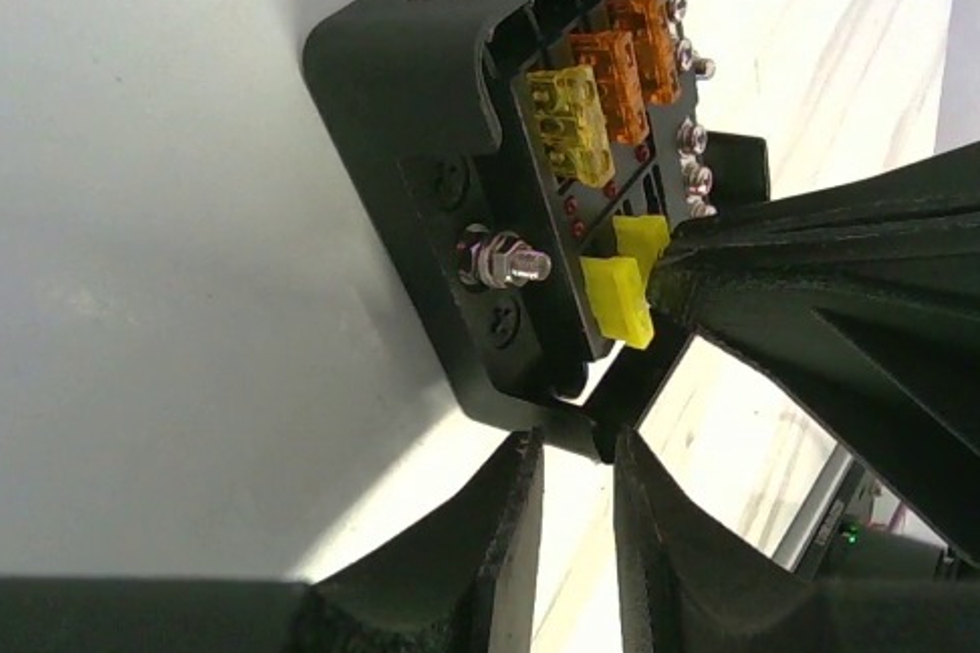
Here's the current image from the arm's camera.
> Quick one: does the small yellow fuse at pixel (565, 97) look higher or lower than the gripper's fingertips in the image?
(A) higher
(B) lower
(A)
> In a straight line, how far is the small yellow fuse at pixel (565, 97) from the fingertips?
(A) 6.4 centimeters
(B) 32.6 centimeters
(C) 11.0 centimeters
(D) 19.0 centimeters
(A)
